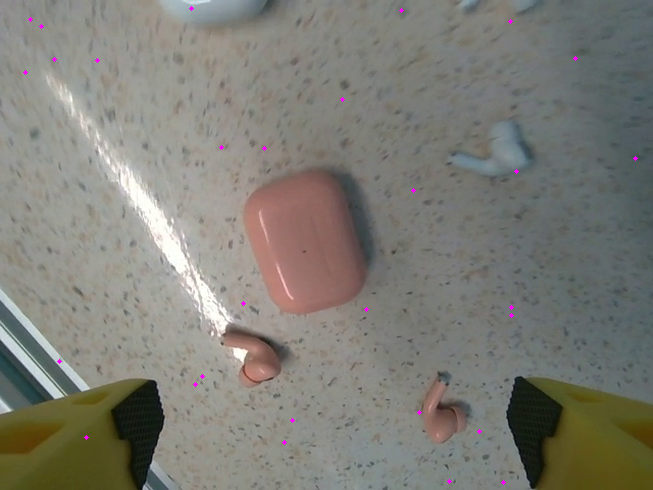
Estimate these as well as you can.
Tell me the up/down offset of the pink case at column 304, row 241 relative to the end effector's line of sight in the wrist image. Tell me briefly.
Just 0.3 cm up.
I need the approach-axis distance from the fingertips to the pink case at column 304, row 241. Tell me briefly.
About 7.9 cm.
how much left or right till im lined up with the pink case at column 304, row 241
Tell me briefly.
Best guess: 1.1 cm left.
